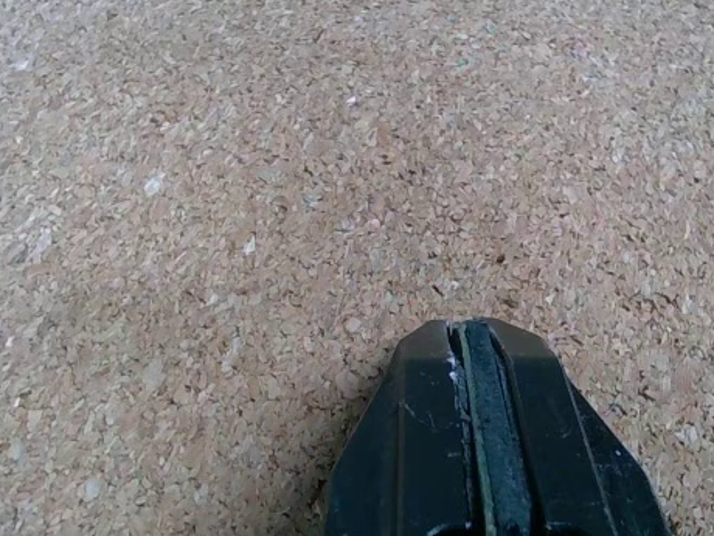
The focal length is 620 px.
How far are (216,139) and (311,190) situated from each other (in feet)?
0.08

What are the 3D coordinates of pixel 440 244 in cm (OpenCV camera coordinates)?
(1.6, -0.4, 11.4)

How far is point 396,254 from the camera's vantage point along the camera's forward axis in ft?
0.37

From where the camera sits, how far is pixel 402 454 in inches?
2.51

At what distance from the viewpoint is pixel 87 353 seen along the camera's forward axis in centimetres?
10.9

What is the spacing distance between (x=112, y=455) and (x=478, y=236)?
7.4cm

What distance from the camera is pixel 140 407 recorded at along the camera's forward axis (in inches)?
4.09

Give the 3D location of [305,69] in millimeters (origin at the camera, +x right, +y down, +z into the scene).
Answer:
(-11, -43, 135)

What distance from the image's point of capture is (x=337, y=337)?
4.23 inches

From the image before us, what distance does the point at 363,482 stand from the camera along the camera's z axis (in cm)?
6.4

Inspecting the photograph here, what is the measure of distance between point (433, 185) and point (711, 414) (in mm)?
65

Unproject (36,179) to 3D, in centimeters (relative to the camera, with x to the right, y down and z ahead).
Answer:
(-6.3, -1.7, 12.6)

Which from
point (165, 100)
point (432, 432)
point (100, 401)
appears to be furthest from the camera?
point (165, 100)

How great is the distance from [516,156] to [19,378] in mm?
100

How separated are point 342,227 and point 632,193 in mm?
57

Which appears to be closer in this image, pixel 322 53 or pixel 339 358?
pixel 339 358

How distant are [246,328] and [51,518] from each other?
0.04 meters

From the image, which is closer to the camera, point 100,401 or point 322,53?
point 100,401

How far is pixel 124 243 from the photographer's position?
118 millimetres

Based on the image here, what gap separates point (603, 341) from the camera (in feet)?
0.34

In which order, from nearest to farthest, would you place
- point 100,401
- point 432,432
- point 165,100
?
1. point 432,432
2. point 100,401
3. point 165,100

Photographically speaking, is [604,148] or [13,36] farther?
[13,36]

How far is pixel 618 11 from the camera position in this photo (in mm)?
139
